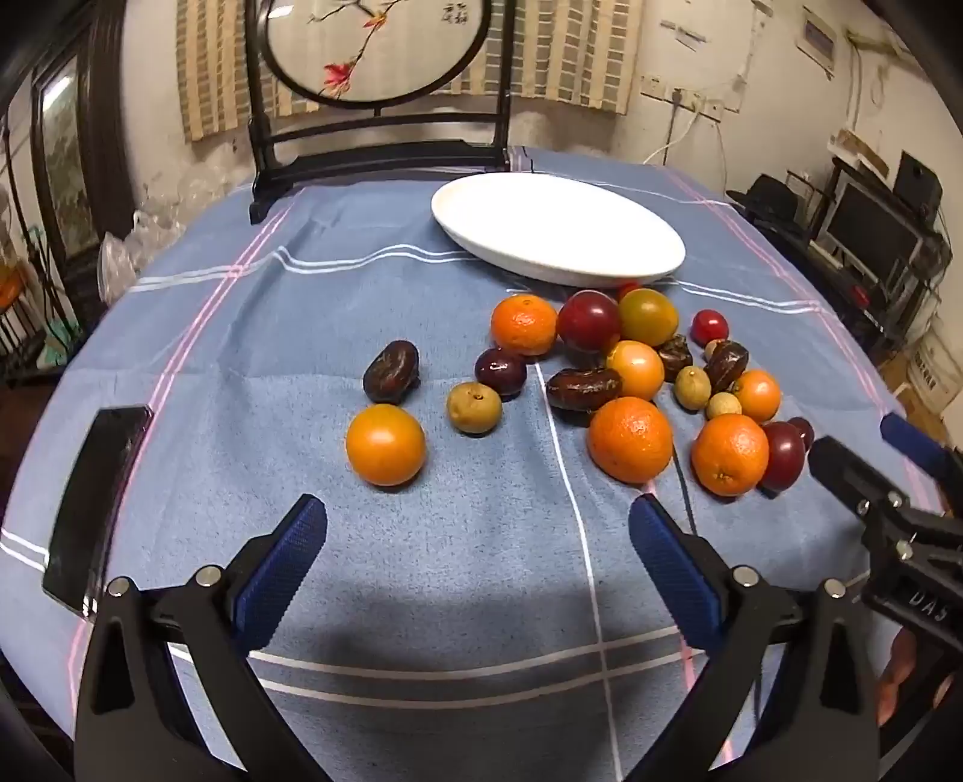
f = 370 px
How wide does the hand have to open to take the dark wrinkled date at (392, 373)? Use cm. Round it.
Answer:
4 centimeters
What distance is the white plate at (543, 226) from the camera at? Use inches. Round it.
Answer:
14 inches
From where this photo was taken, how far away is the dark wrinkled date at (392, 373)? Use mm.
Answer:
193 millimeters
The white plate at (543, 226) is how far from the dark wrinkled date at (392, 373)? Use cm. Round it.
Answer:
26 centimeters
